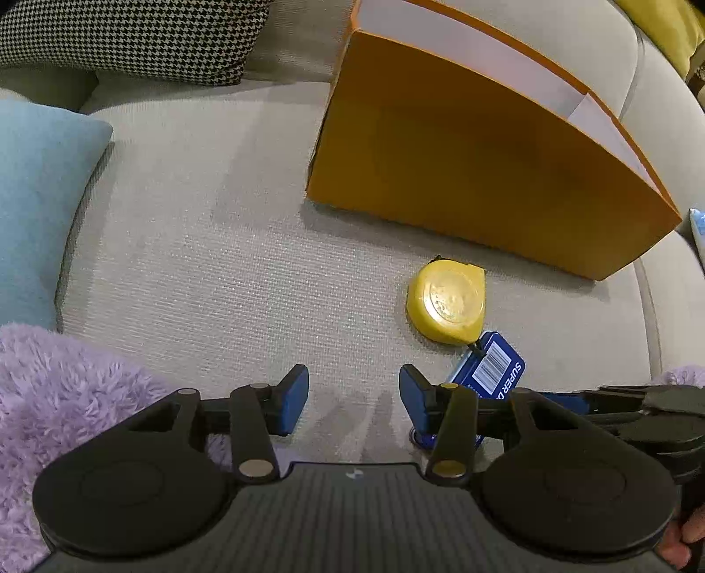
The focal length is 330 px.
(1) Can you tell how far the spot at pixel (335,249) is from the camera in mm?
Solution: 202 mm
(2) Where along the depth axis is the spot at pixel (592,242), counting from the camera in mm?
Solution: 200 mm
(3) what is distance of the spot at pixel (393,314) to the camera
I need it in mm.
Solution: 197 mm
